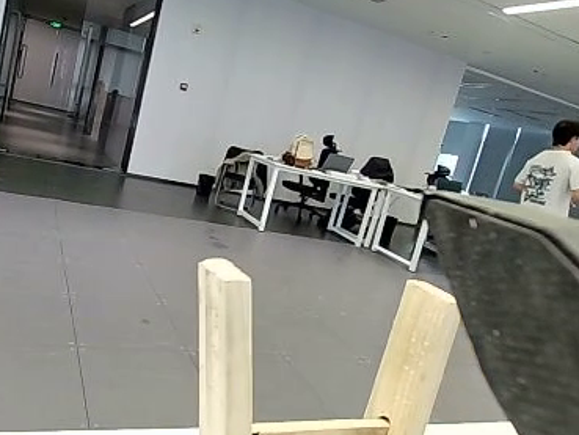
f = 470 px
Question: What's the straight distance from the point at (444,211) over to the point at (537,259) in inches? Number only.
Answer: 0.9

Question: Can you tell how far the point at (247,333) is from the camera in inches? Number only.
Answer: 8.9

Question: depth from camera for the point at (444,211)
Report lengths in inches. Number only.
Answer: 3.6

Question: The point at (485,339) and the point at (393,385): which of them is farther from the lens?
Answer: point at (393,385)

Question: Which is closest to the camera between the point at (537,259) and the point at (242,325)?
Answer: point at (537,259)

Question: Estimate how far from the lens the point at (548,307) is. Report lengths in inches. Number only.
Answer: 2.7

